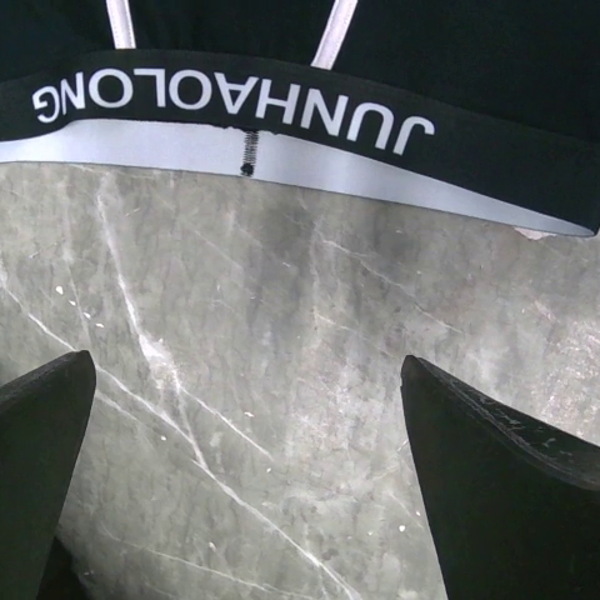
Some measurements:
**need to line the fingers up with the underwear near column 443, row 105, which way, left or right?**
Should be right.

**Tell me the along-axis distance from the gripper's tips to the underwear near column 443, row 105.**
The underwear near column 443, row 105 is 11.9 cm ahead.

